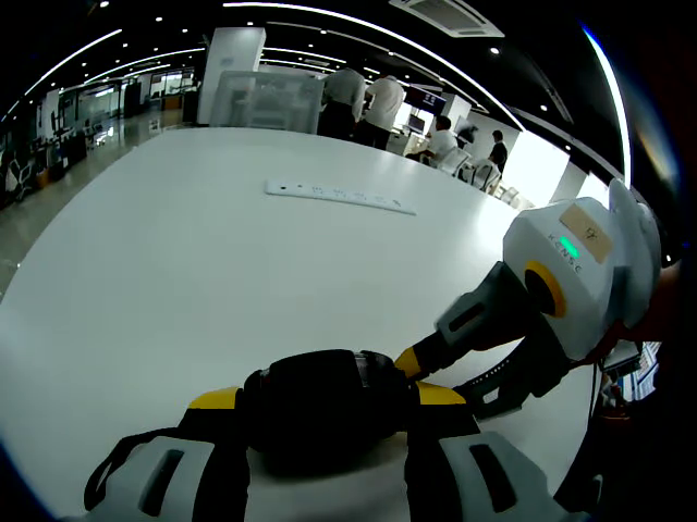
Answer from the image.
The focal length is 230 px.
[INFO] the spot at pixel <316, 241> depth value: 10.8 inches
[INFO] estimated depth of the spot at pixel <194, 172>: 13.3 inches
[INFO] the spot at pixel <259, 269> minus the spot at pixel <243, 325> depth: 1.8 inches
